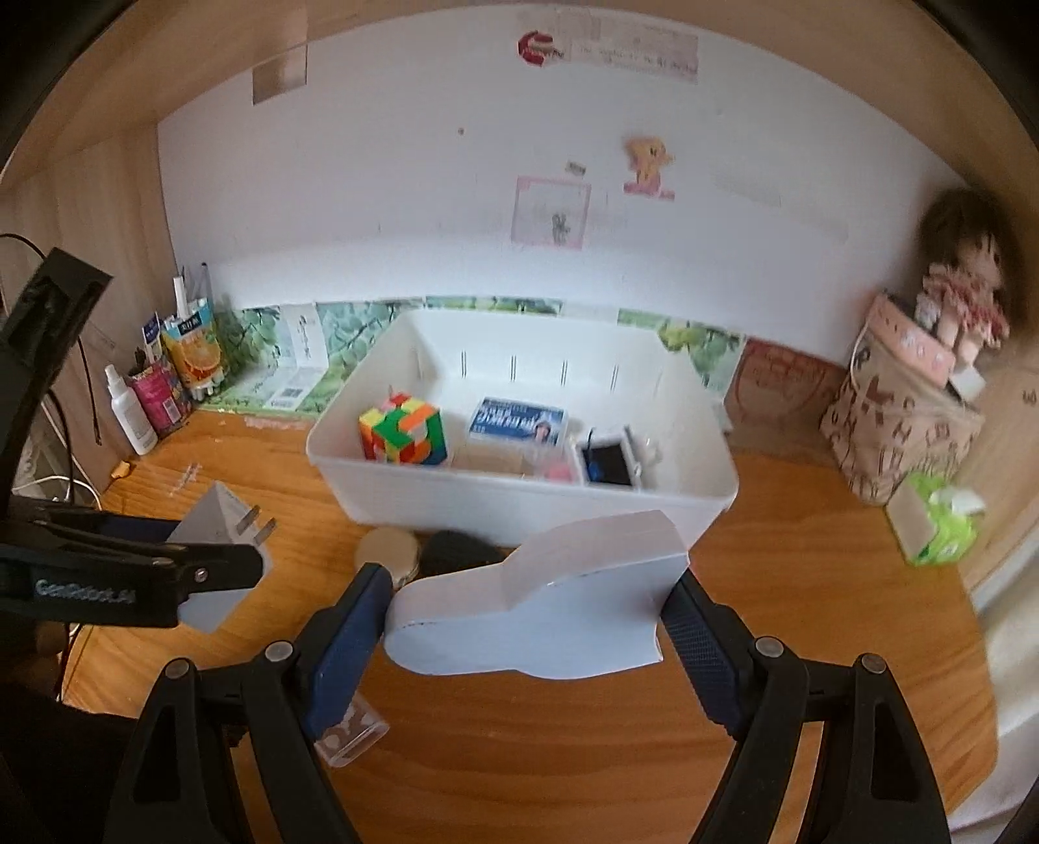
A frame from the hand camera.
Which edge of the image, right or left, should be trimmed inward to remove the bright puzzle cube located at [404, 437] while keeping the adapter located at [218, 520]?
(A) left (B) right
(B) right
Which way should the camera pan to push the adapter located at [218, 520] further from the centre of the view, left or right?
(A) right (B) left
(A) right
